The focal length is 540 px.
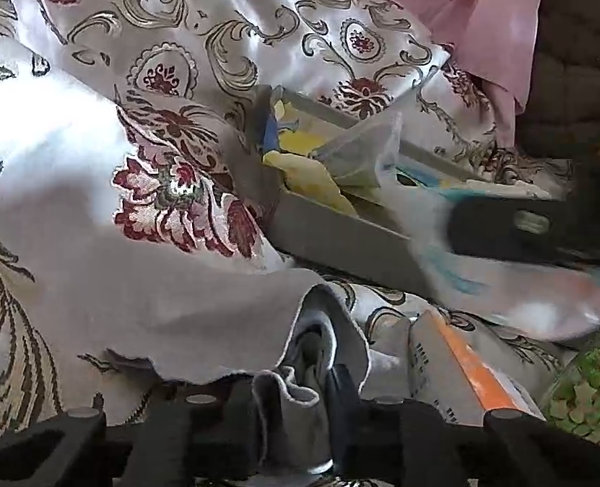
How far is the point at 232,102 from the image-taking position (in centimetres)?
47.9

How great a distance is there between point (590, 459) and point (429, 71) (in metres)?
0.642

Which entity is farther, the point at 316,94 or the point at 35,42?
the point at 316,94

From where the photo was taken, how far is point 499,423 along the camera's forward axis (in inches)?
3.57

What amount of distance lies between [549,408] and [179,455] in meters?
0.276

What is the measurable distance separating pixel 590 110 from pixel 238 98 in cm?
62.8

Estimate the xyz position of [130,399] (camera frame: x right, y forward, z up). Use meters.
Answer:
(-0.049, 0.146, -0.045)

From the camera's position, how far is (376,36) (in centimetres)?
65.9

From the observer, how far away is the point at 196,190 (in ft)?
0.846

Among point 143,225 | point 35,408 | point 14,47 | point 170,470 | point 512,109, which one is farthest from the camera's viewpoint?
point 512,109

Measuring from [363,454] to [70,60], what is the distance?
13.54 inches

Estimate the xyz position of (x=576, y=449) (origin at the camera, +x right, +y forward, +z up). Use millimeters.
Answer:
(47, 78, -35)

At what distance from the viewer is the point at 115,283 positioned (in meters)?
0.193

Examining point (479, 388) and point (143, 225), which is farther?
point (143, 225)

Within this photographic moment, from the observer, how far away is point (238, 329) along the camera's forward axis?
5.93 inches

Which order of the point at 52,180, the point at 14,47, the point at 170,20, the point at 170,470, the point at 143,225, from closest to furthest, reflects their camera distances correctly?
the point at 170,470 → the point at 14,47 → the point at 52,180 → the point at 143,225 → the point at 170,20

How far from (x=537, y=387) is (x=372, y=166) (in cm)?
17.4

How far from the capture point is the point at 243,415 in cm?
10.1

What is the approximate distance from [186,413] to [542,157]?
876 millimetres

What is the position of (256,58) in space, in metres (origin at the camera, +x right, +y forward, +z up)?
(-0.042, 0.510, 0.183)

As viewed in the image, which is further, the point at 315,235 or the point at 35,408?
the point at 315,235

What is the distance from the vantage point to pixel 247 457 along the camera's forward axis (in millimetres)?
92

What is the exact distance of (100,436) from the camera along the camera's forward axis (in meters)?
0.087
